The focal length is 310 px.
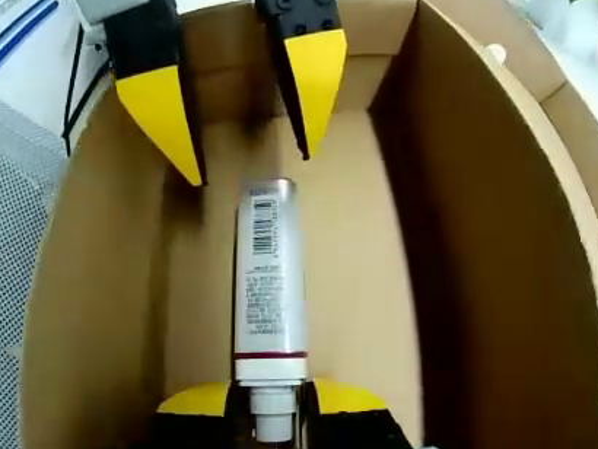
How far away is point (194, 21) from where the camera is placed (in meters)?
0.130

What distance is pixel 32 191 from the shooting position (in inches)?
7.34

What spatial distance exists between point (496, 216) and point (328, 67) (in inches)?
3.09

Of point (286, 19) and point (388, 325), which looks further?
point (388, 325)

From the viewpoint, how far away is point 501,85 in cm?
8.5

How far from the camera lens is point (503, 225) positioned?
93mm

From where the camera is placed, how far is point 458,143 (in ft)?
0.393

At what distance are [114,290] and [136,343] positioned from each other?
1.05 inches

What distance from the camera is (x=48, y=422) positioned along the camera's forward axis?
0.169 ft

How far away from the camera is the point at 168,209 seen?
0.161 meters

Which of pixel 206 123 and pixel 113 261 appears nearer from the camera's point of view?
pixel 113 261

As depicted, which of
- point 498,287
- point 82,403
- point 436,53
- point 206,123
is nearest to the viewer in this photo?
point 82,403

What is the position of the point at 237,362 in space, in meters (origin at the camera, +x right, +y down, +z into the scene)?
(-0.023, 0.053, 0.107)

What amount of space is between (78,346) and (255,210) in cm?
9.4

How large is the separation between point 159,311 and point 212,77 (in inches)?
5.38

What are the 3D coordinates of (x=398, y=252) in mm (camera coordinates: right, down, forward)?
(51, 14, 149)

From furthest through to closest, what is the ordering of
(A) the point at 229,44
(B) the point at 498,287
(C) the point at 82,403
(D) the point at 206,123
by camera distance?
(D) the point at 206,123, (A) the point at 229,44, (B) the point at 498,287, (C) the point at 82,403

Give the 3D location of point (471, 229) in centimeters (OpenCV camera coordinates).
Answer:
(7.2, 0.1, 11.3)

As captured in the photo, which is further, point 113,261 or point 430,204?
point 430,204

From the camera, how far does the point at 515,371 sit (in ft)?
0.251

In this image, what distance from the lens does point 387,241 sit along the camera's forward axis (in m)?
0.153

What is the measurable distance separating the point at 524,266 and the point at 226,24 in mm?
171

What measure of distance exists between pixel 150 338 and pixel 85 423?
0.058 metres
